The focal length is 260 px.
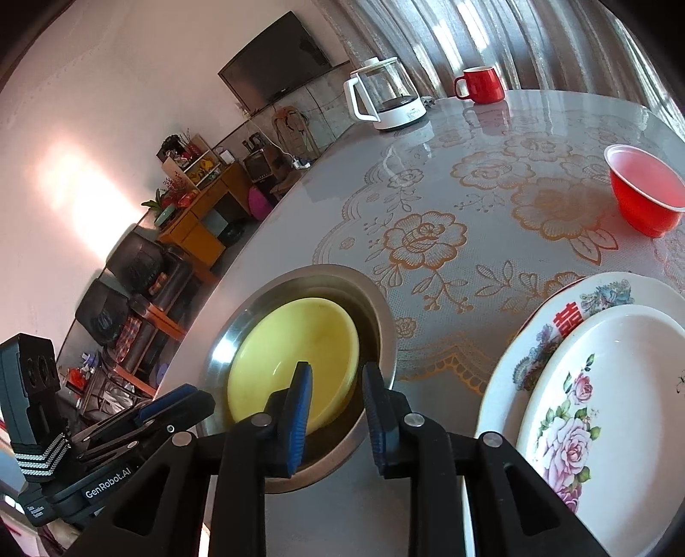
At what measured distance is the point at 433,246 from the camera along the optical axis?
23.8cm

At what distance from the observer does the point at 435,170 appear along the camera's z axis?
1.053 ft

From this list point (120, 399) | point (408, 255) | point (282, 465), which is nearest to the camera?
point (282, 465)

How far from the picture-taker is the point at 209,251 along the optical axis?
8.146 ft

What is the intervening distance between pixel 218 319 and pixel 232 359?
16.5 cm

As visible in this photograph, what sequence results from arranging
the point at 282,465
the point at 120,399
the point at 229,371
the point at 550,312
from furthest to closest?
the point at 120,399, the point at 229,371, the point at 550,312, the point at 282,465

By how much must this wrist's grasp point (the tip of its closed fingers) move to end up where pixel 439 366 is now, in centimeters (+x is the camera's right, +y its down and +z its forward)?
(7.0, 1.1, 4.0)

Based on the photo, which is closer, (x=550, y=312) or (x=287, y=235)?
(x=550, y=312)

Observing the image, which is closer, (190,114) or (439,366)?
(439,366)

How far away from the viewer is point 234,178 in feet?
8.31

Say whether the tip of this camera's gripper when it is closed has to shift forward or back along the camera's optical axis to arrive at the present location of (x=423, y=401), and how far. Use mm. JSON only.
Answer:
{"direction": "forward", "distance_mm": 31}

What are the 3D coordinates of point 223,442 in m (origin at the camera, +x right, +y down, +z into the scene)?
(-0.036, 0.046, 0.070)

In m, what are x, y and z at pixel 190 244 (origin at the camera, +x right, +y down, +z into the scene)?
(-1.457, -0.544, 2.299)

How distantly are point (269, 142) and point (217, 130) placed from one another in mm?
756

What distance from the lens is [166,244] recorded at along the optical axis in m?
2.25

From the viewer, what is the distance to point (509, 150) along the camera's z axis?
270mm

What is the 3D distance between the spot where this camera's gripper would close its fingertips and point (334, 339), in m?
0.07

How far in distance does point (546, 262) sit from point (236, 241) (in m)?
2.97

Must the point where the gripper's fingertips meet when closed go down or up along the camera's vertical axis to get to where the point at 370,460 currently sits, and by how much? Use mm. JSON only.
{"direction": "down", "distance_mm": 72}

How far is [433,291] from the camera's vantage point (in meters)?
0.21

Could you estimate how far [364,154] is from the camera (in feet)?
1.57

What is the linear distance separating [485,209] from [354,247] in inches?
6.09

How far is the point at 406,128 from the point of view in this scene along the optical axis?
480 mm

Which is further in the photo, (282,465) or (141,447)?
(141,447)

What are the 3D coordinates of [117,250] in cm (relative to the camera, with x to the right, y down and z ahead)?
(-225.6, -49.5, 197.4)

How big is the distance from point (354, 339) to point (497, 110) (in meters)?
0.56

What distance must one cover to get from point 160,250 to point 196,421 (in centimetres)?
278.1
